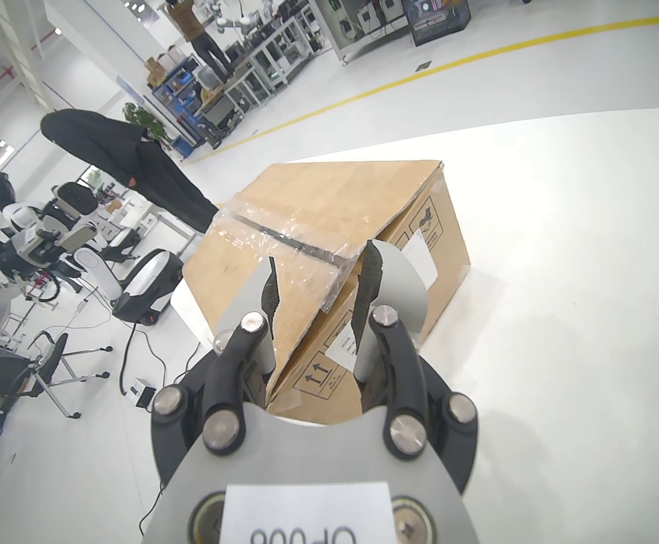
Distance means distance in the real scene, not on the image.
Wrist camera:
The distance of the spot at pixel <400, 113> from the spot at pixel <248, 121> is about 3.8m.
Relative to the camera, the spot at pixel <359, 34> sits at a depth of 2.8m.
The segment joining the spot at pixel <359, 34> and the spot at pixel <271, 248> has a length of 3.9m.
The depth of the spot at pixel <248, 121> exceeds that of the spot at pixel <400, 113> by 2.9m.
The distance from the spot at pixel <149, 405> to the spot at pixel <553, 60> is 3.2m.
